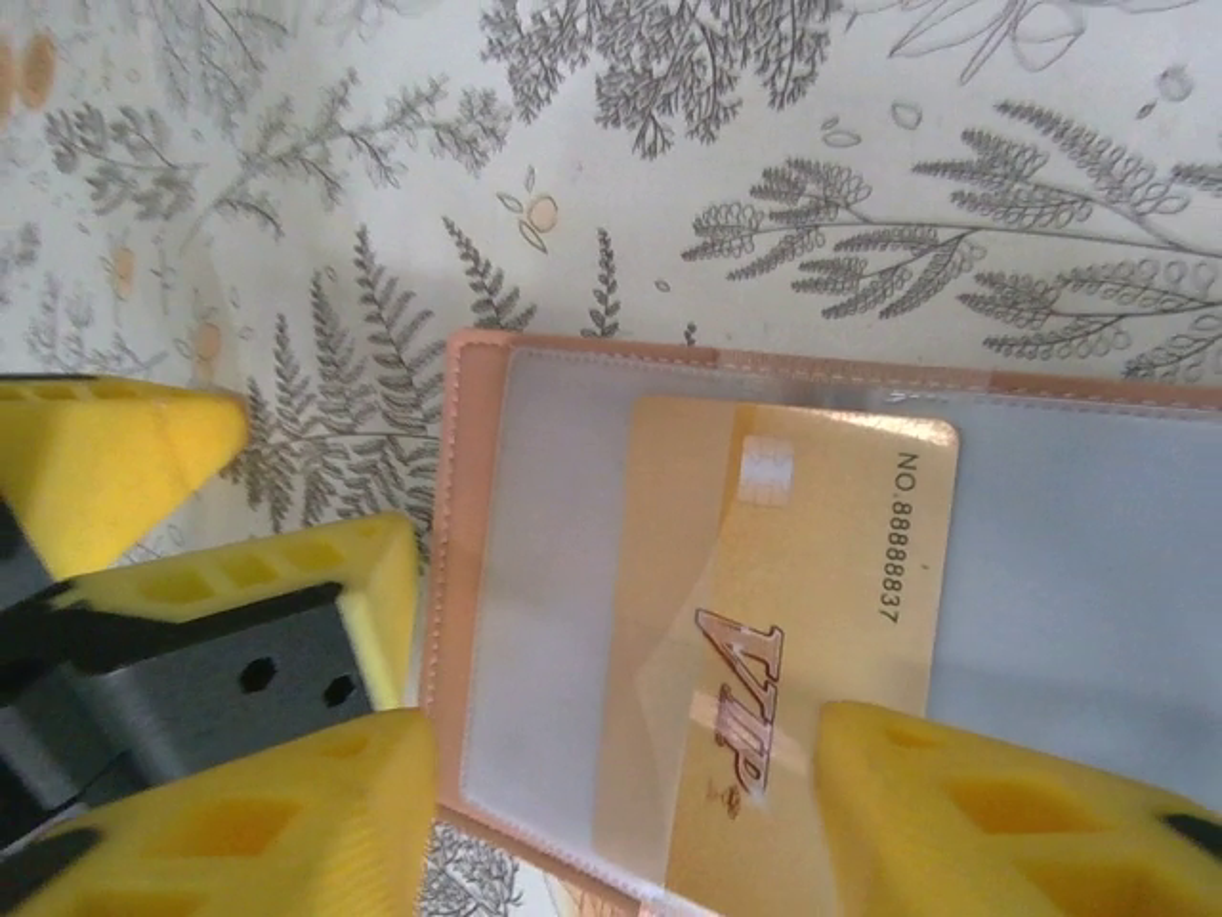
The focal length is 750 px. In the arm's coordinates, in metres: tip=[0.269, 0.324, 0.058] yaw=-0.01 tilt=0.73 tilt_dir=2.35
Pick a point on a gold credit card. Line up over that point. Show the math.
Gold credit card: at (802, 575)
Where the gripper would land: (742, 679)
Error right in the image ≈ 0.011 m
Error up in the image ≈ 0.018 m
Image right, in the arm's axes = (cos(yaw), sin(yaw)) = (cos(-0.01), sin(-0.01)) = (1.000, -0.010)
Image up, in the arm's axes = (-sin(yaw), cos(yaw)) = (0.010, 1.000)
Move = error right × image right + error up × image up = 0.011 × (1.000, -0.010) + 0.018 × (0.010, 1.000) = (0.011, 0.018) m
Target = tip + move = (0.269, 0.324) + (0.011, 0.018) = (0.280, 0.342) m
Distance to move = √(0.011² + 0.018²) = 0.021 m
Lined up before the move (within 0.02 m)? 0.021 ≥ 0.02, so no
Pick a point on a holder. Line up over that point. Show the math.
Holder: at (463, 554)
Where the gripper would land: (742, 679)
Error right in the image ≈ -0.063 m
Error up in the image ≈ 0.019 m
Image right, in the arm's axes = (cos(yaw), sin(yaw)) = (cos(-0.01), sin(-0.01)) = (1.000, -0.010)
Image up, in the arm's axes = (-sin(yaw), cos(yaw)) = (0.010, 1.000)
Move = error right × image right + error up × image up = -0.063 × (1.000, -0.010) + 0.019 × (0.010, 1.000) = (-0.063, 0.020) m
Target = tip + move = (0.269, 0.324) + (-0.063, 0.020) = (0.206, 0.344) m
Distance to move = √((-0.063)² + 0.020²) = 0.066 m
Lined up before the move (within 0.02 m)? 0.066 ≥ 0.02, so no
